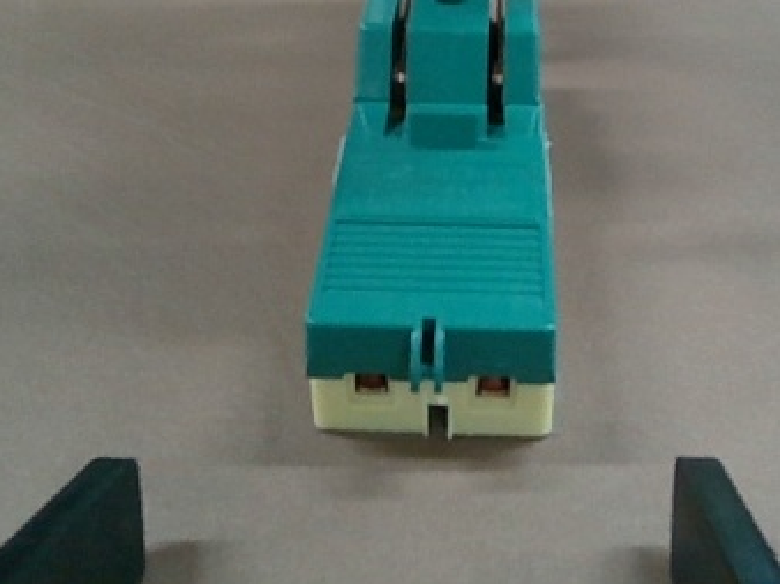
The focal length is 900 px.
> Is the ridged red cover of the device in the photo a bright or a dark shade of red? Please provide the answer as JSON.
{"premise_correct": false, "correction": "The ridged cover is not red; it is teal green."}
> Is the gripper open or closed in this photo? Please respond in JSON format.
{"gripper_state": "open"}
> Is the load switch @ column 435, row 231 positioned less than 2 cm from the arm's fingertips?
No.
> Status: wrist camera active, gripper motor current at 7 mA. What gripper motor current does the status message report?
7 mA
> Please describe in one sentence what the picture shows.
The picture shows a teal and cream electrical switch with metal contacts lying on a plain greyish-brown surface, with two dark gripper fingers visible at the lower corners.
